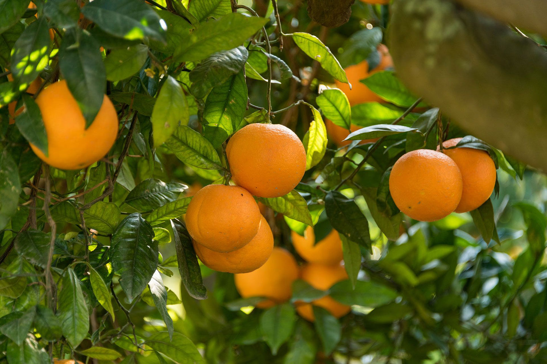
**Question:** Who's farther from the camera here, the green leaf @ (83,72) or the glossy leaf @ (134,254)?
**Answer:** glossy leaf

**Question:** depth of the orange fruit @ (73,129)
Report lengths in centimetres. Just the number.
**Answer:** 69.2

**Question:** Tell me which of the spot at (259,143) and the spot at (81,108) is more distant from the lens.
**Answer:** spot at (259,143)

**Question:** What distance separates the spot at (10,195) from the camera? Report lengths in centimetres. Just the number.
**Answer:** 70.5

